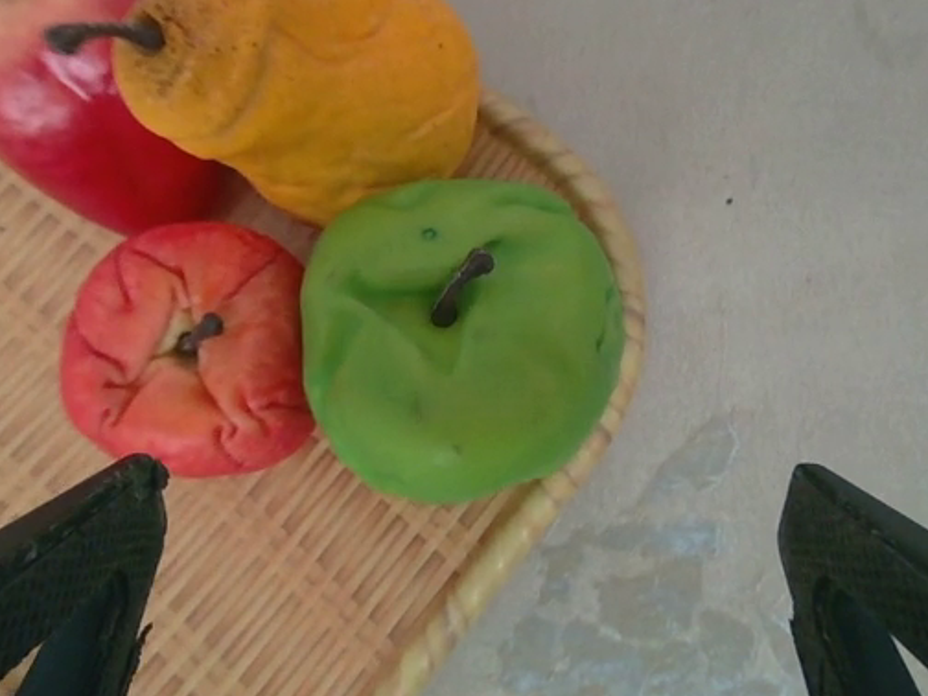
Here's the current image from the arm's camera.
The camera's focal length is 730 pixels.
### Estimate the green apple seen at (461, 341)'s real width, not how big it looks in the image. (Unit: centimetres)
Maybe 6.3 cm.

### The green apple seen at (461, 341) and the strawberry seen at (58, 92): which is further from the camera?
Looks like the strawberry.

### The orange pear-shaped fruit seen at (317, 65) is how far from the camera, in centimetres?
I'd say 13.8 cm.

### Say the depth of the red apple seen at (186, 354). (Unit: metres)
Around 0.152 m.

